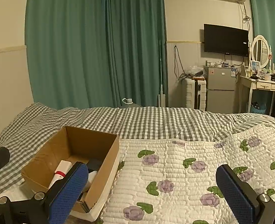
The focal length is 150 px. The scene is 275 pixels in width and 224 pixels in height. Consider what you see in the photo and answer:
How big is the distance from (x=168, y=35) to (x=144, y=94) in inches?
38.94

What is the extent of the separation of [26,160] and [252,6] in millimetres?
2993

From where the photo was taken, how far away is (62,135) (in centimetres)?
42.6

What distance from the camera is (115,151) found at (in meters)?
0.382

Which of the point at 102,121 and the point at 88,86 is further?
the point at 88,86

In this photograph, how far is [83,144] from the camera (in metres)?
0.446

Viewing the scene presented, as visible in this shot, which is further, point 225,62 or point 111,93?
point 111,93

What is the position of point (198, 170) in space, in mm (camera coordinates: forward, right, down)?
(380, 167, 161)

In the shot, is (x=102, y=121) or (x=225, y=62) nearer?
(x=102, y=121)

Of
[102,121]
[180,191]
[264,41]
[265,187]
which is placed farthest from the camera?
[264,41]

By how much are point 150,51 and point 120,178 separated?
84.22 inches

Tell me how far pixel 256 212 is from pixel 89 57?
195.7 centimetres

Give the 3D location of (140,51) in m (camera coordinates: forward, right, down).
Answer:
(2.216, 0.037, -0.923)

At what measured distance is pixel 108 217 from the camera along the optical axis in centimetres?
27.4

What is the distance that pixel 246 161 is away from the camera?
0.328 meters

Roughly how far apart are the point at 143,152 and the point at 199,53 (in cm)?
202.3

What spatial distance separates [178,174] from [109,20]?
2.420 metres

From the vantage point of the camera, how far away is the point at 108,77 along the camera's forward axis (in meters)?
2.375

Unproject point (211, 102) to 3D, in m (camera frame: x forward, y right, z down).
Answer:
(1.839, 0.965, -0.135)

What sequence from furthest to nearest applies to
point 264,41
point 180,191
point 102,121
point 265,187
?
point 264,41
point 102,121
point 180,191
point 265,187

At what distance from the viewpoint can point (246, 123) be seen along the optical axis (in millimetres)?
497

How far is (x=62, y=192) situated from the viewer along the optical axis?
0.231 ft

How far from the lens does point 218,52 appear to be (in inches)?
75.25
